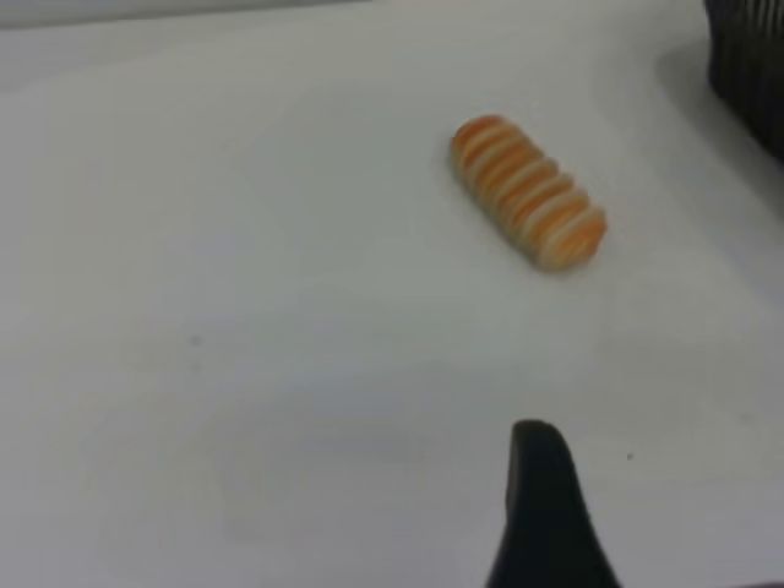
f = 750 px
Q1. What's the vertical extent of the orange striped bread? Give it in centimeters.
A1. Approx. 4.0 centimeters

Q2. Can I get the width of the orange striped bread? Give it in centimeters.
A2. Approx. 5.9 centimeters

